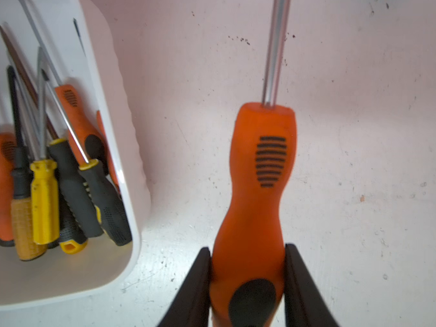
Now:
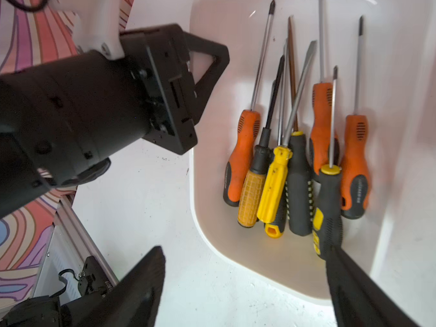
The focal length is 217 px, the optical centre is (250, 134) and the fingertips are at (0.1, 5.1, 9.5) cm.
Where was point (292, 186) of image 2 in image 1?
[69, 194]
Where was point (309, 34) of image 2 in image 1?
[31, 40]
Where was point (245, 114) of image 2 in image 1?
out of view
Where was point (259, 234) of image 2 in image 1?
[55, 257]
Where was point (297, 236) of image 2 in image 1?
[95, 238]
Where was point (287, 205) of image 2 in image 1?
[73, 215]
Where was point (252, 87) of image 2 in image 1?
out of view
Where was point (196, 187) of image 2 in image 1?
out of view
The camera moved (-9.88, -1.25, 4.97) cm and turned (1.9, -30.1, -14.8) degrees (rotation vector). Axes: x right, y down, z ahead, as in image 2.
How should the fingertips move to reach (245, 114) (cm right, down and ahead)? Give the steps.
Match in image 1: out of view, so can't triangulate
Estimated depth ~ 23.7 cm
Right of the camera ~ -0.5 cm
Down from the camera ~ -2.0 cm
Offset = (right, down, depth) - fingertips = (-0.5, -2.0, 23.7) - (0.1, 5.1, 9.5) = (-0.6, -7.1, 14.2) cm
Between the fingers? no
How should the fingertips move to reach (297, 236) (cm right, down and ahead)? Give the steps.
Match in image 1: (95, 238)
Lens distortion: small
Corrected for the turn = (95, 238) rotated by (-1.9, 30.1, 14.8) degrees = (211, 203)
Disparity in x = 211 - 297 = -86 px
Pixels from centre = 211 - 250 = -39 px
Depth = (focal length * move right - pixels from centre * move ahead) / disparity = (217 * (-9.88) - (-39) * 4.97) / (-86) = (-2143.96 - (-193.83)) / (-86) = -1950.13 / (-86) = 22.7 cm
Right of the camera ~ 5.0 cm
Down from the camera ~ 10.0 cm
Offset = (right, down, depth) - fingertips = (5.0, 10.0, 22.7) - (0.1, 5.1, 9.5) = (4.9, 4.9, 13.2) cm
Between the fingers? no
